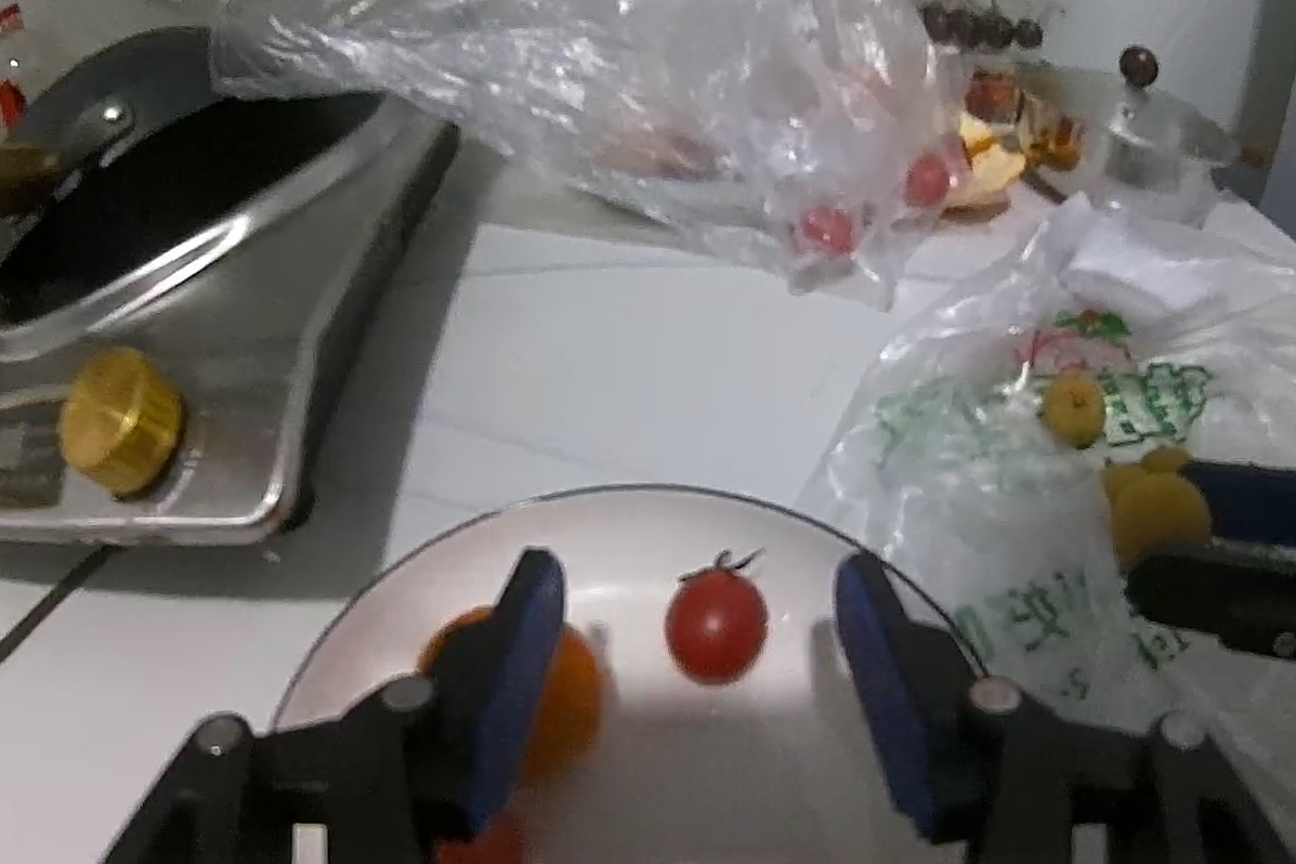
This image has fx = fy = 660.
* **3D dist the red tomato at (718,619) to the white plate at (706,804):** 5 cm
